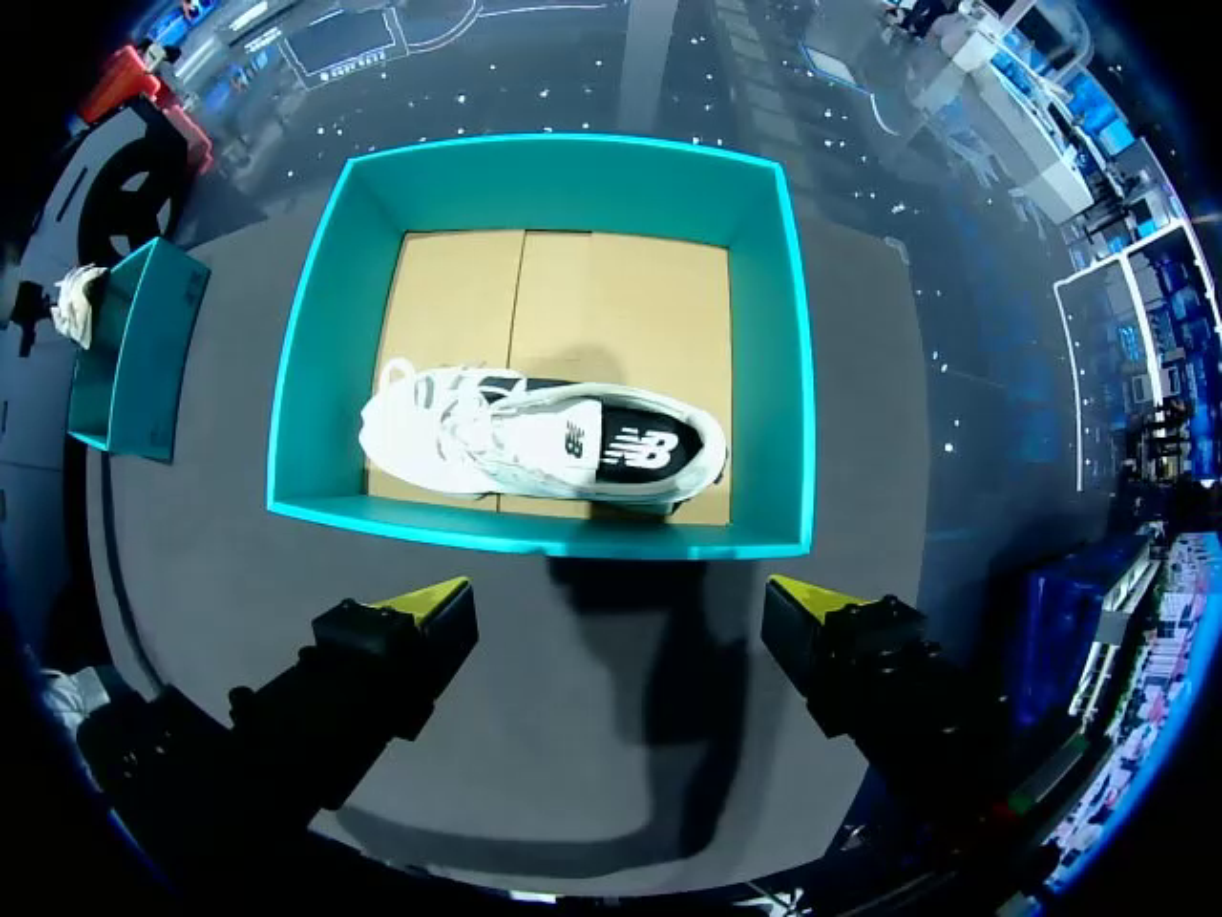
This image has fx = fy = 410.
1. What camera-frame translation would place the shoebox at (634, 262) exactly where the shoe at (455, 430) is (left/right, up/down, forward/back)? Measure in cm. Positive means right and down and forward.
-13.3, +17.1, -10.5
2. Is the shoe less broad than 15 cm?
Yes
